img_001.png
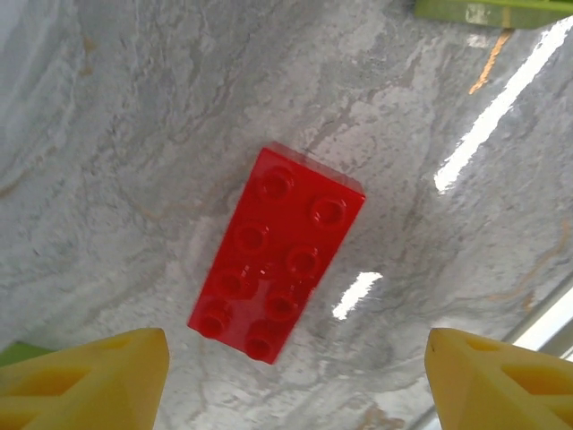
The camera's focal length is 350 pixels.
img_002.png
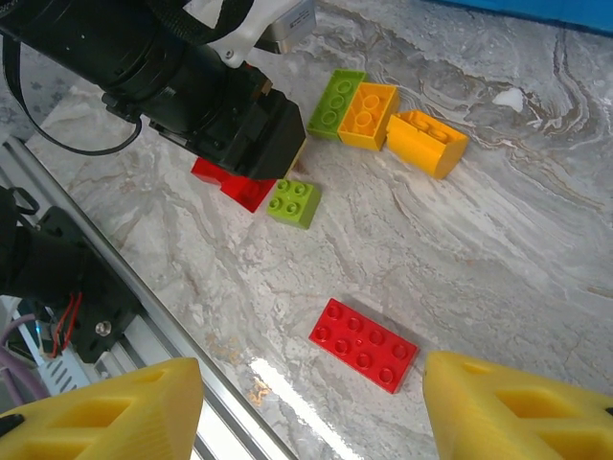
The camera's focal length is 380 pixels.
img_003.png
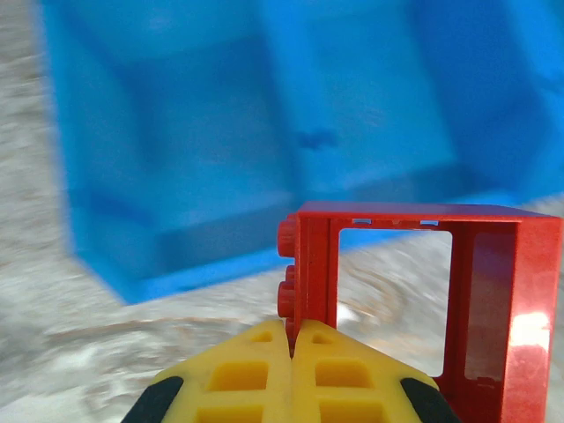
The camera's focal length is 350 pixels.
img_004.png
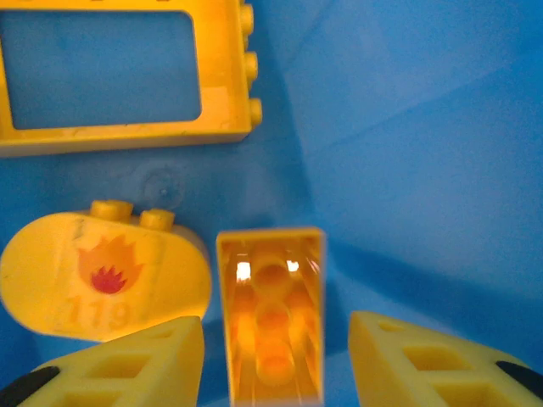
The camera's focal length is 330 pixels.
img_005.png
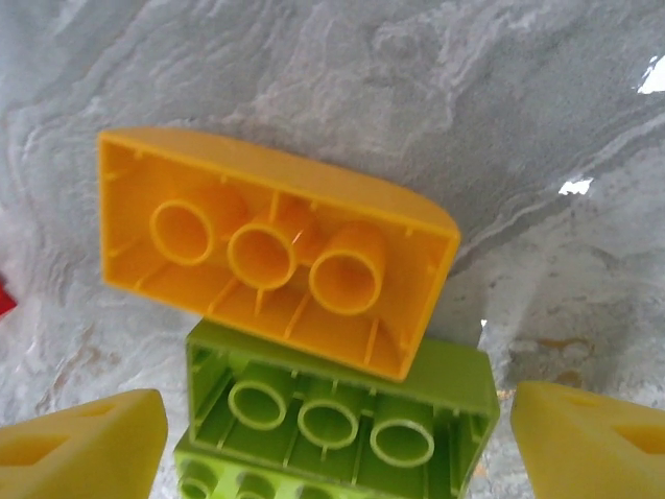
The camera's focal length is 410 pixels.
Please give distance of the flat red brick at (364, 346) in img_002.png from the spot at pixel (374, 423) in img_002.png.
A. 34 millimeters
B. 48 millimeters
B.

